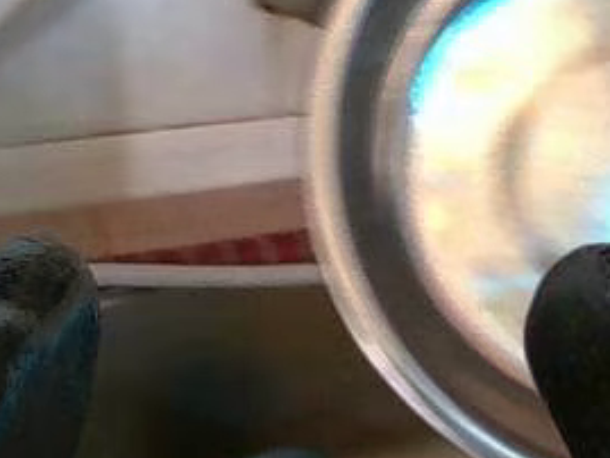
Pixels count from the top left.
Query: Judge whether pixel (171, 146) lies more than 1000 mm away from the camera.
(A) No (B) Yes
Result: A
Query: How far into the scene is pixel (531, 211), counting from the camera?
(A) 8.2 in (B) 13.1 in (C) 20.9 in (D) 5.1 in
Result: A
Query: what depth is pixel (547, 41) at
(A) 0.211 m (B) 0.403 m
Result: A
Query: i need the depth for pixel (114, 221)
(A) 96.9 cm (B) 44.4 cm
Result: B
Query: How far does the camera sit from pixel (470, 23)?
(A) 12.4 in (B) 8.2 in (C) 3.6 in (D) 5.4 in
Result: B
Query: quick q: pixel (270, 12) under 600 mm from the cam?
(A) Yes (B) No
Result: A
